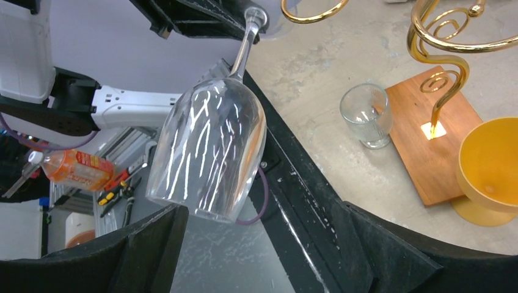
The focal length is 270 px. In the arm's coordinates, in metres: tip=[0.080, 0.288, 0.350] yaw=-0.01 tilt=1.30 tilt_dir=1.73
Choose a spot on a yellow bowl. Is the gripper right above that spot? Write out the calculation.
Yellow bowl: pixel (488, 154)
Spot straight below the gripper: (371, 245)
Gap right in the image ≈ 0.156 m
Gap up in the image ≈ 0.081 m
Image right, in the arm's axes = (cos(yaw), sin(yaw)) = (cos(-0.01), sin(-0.01)) = (1.000, -0.010)
Image up, in the arm's axes = (-sin(yaw), cos(yaw)) = (0.010, 1.000)
Move = gap right × image right + gap up × image up = 0.156 × (1.000, -0.010) + 0.081 × (0.010, 1.000) = (0.157, 0.079) m
Goal = tip + move = (0.080, 0.288) + (0.157, 0.079) = (0.237, 0.367) m
Distance to move = √(0.157² + 0.079²) = 0.176 m
Lined up (within 0.02 m)? 0.176 ≥ 0.02, so no
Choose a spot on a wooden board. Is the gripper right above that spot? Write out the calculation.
Wooden board: pixel (429, 155)
Spot straight below the gripper: (371, 245)
Gap right in the image ≈ 0.107 m
Gap up in the image ≈ 0.120 m
Image right, in the arm's axes = (cos(yaw), sin(yaw)) = (cos(-0.01), sin(-0.01)) = (1.000, -0.010)
Image up, in the arm's axes = (-sin(yaw), cos(yaw)) = (0.010, 1.000)
Move = gap right × image right + gap up × image up = 0.107 × (1.000, -0.010) + 0.120 × (0.010, 1.000) = (0.108, 0.119) m
Goal = tip + move = (0.080, 0.288) + (0.108, 0.119) = (0.188, 0.407) m
Distance to move = √(0.108² + 0.119²) = 0.161 m
Lined up (within 0.02 m)? 0.161 ≥ 0.02, so no
